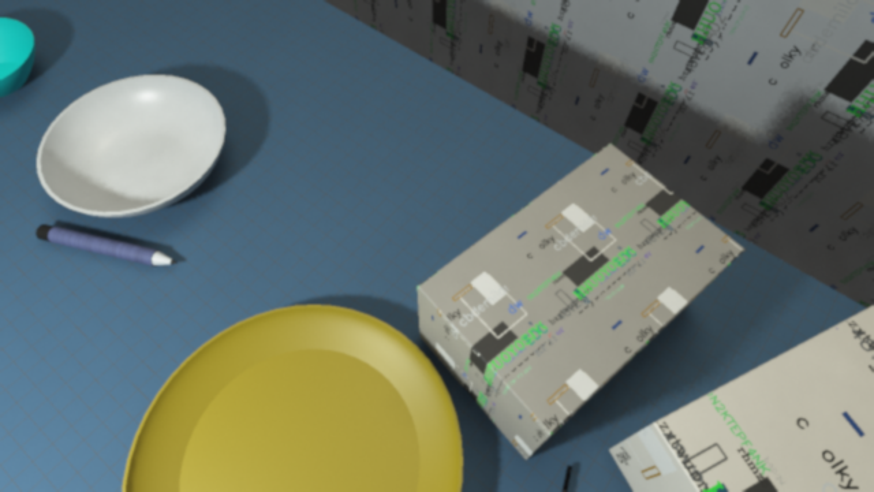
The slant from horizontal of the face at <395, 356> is 32°.
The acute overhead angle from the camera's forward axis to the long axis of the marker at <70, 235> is 77°.
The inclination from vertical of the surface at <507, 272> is 90°.
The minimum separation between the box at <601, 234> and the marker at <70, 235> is 22.1 cm.
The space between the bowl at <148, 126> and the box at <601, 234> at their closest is 23.5 cm.
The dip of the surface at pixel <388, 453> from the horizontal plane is 0°.
